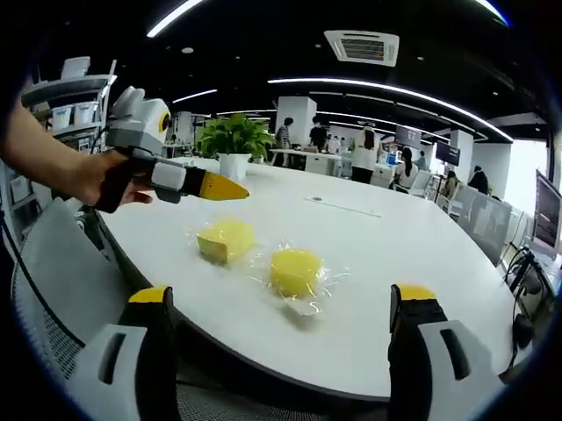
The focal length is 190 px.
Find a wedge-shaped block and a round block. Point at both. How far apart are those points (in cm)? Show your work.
Wedge-shaped block: at (224, 239), depth ~ 30.5 cm
Round block: at (296, 271), depth ~ 25.4 cm
Difference in the image plane ~ 12.5 cm
Depth difference = 30.5 - 25.4 = 5.1 cm
Distance = sqrt(difference in the image plane**2 + depth difference**2) = sqrt(12.5**2 + 5.1**2) = 13.5 cm
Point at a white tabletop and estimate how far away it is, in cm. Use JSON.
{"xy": [413, 241], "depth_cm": 42.1}
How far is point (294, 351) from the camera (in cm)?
16.3
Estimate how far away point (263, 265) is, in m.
0.32
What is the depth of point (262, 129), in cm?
85.1
